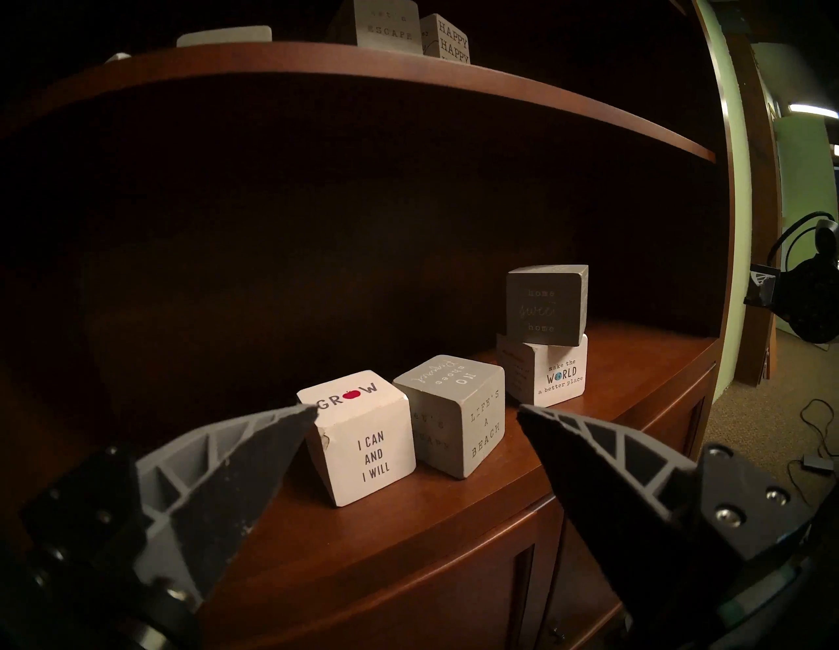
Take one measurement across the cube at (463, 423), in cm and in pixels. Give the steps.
Actual span ≈ 10.8 cm
Edge pixels: (441, 355), (477, 465)
Span in pixels = √((477 - 441)² + (465 - 355)²) = 116 px
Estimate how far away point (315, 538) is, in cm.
21.0
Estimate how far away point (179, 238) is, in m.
0.344
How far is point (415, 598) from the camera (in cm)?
21.3
